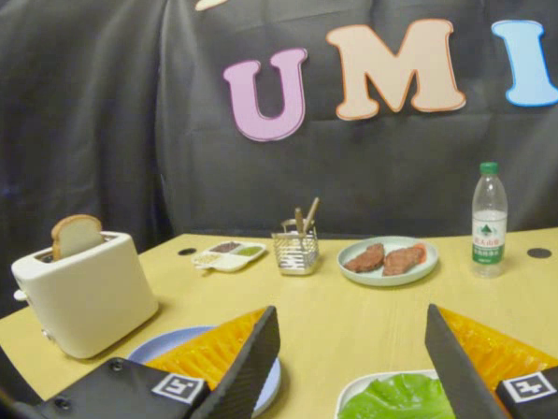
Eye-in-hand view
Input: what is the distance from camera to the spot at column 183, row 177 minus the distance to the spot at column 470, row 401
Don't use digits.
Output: forty-one inches
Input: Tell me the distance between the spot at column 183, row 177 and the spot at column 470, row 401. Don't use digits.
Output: forty-five inches
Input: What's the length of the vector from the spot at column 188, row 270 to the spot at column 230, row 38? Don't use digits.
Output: thirty-four inches
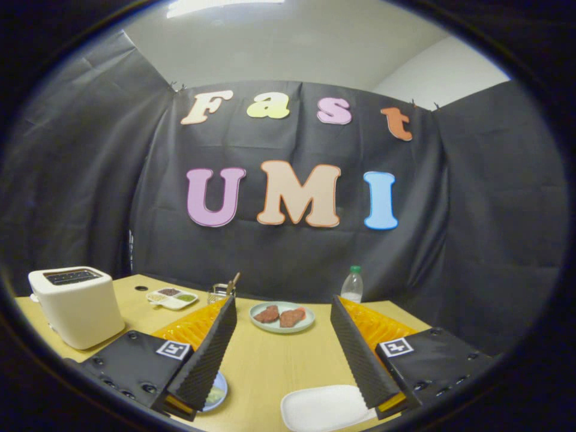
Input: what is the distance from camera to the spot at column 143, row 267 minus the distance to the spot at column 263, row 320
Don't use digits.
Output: thirteen inches
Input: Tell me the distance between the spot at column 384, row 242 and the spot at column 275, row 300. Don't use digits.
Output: twenty-three inches
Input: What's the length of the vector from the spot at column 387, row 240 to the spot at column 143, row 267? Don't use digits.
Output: forty-nine inches
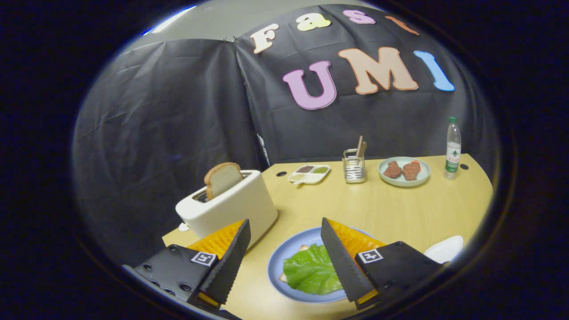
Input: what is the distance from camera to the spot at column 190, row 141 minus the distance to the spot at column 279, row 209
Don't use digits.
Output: eight inches
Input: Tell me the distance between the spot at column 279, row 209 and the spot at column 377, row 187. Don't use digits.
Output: twelve inches
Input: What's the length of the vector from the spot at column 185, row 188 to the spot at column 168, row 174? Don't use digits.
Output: five inches
